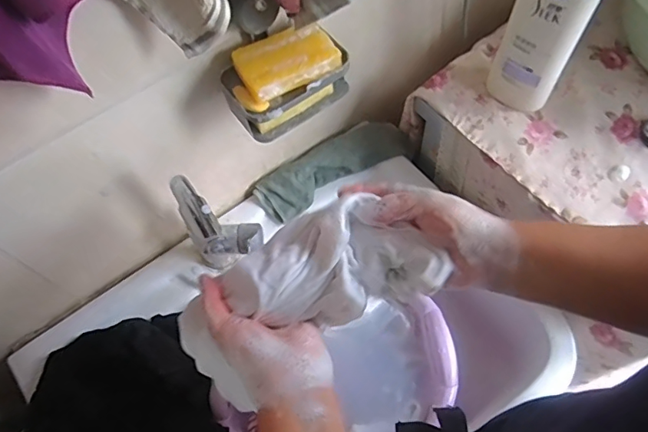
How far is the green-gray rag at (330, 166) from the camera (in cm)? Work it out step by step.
Edge pixels: (259, 205), (400, 130)
Physical span: about 25.2 cm
Apparent span = sqrt((400 - 259)^2 + (205 - 130)^2) = 160 px
Focal length: about 500 px
Distance = focal length * physical span / apparent span = 500 * 25.2 / 160 = 78.8 cm
